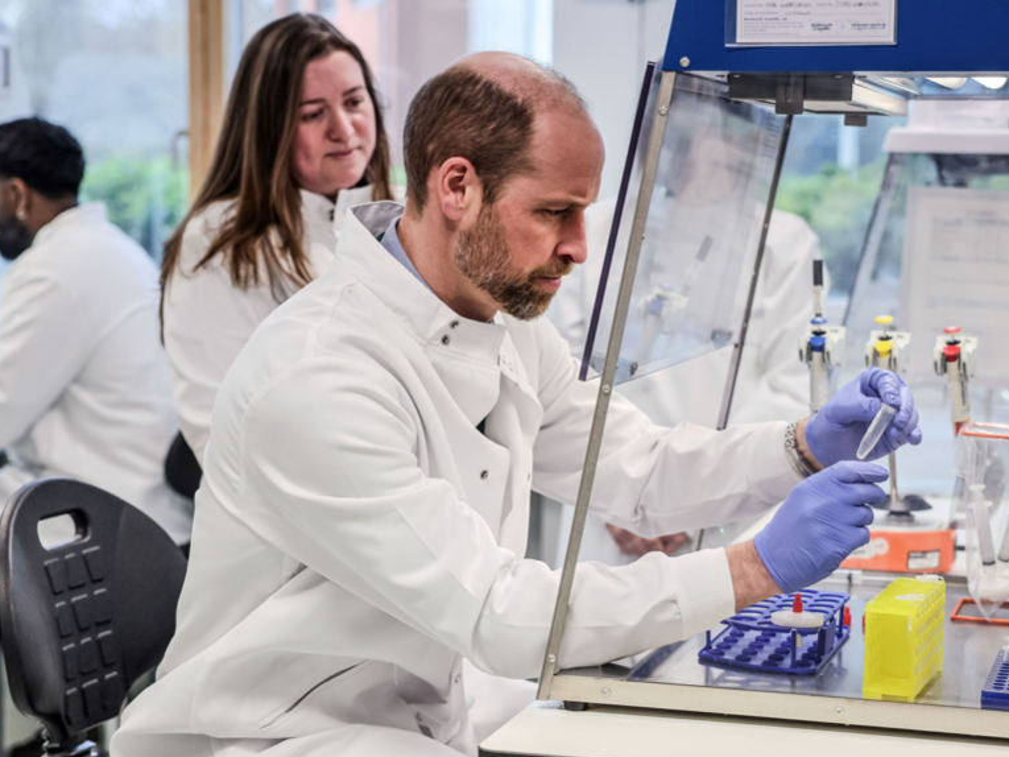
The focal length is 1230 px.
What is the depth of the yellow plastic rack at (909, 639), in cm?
122.4
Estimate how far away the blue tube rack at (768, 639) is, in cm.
137.9
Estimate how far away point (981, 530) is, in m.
1.516
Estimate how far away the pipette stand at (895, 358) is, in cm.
176.1
